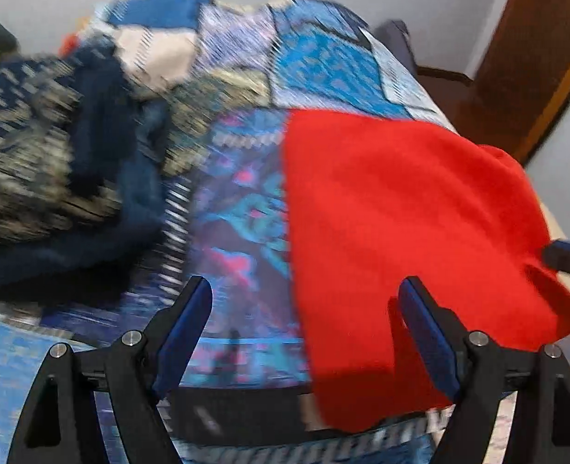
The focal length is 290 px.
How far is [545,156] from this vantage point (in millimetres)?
763

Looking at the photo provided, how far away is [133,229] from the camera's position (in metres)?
0.168

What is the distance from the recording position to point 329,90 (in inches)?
16.50

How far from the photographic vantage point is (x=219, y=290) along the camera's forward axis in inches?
7.46

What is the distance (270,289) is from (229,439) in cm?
10.7

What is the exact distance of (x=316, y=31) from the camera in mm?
417

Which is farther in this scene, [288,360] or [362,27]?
[362,27]

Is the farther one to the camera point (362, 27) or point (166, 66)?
point (362, 27)

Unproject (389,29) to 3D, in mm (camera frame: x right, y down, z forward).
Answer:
(522, -1027, 1103)

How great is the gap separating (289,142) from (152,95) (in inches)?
7.83

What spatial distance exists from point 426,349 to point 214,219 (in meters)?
0.185

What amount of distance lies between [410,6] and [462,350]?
1748 mm

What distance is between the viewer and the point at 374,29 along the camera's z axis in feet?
3.918

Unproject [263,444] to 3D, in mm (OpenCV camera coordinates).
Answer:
(-15, 126, 133)

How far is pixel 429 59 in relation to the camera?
142.7 cm

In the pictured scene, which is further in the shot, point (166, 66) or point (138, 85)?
point (166, 66)

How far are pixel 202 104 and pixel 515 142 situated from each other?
188.3 cm

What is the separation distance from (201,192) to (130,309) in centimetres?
11.9

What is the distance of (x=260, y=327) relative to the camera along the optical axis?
0.179 meters

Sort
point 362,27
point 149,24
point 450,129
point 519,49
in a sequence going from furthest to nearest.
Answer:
1. point 519,49
2. point 362,27
3. point 450,129
4. point 149,24

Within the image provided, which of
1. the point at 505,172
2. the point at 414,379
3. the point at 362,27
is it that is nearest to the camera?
the point at 414,379

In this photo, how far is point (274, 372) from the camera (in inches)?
6.38

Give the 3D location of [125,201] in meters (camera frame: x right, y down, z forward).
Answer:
(-0.105, -0.018, 0.163)
